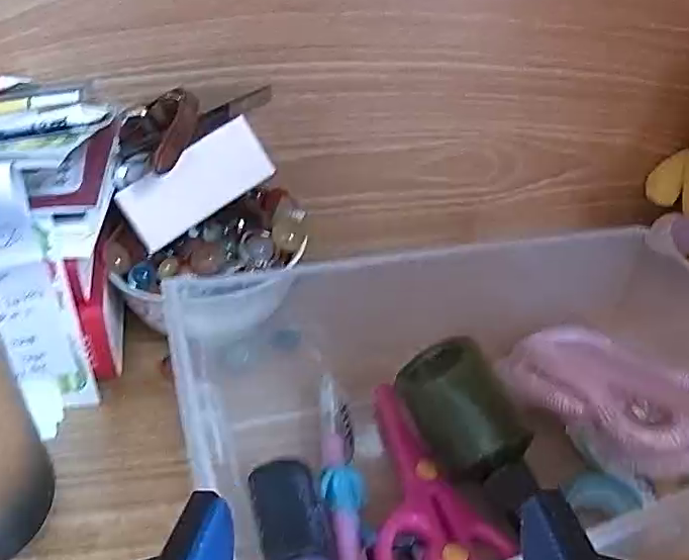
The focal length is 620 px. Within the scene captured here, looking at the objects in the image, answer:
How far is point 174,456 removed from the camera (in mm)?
266

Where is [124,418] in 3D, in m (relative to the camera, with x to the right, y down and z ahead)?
(-0.107, 0.065, 0.282)

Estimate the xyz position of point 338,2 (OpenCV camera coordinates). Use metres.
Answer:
(-0.005, -0.155, 0.323)

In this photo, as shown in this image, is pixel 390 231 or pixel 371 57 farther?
pixel 390 231

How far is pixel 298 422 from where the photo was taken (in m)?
0.283

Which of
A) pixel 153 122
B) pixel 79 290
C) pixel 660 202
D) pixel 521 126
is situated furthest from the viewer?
pixel 660 202

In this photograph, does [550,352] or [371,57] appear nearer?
[550,352]

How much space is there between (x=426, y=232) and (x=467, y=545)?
24.1cm

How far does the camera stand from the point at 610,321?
1.125ft

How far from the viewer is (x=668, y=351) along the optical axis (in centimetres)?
30.2

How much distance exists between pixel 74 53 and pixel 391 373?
241 mm

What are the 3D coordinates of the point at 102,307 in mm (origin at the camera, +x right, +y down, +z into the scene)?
(-112, 11, 273)

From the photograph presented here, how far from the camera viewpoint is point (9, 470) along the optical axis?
20.2 cm

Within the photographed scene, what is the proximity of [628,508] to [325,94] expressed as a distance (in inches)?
10.62

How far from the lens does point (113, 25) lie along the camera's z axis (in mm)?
297

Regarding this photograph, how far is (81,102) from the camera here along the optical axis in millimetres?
231

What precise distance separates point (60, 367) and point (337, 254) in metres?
0.195

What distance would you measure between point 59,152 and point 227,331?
10.8 cm

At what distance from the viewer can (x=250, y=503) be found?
0.791 feet

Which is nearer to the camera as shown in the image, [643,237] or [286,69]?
[643,237]

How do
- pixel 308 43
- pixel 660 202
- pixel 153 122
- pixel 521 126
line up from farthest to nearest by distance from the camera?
pixel 660 202
pixel 521 126
pixel 308 43
pixel 153 122

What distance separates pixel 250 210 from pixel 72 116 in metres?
0.117

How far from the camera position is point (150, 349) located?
0.324 m
